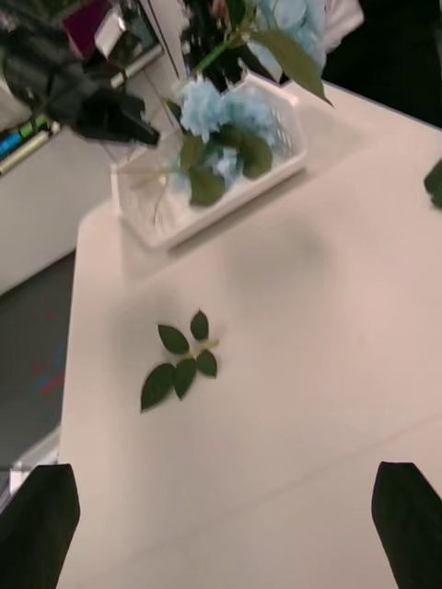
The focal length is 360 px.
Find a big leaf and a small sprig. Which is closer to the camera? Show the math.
Big leaf: pixel (204, 187), depth ≈ 73.5 cm
Small sprig: pixel (161, 381), depth ≈ 48.5 cm
Compare the depths: 48.5 < 73.5
Answer: small sprig
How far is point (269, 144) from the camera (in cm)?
71.5
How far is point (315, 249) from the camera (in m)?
0.519
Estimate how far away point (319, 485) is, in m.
0.329
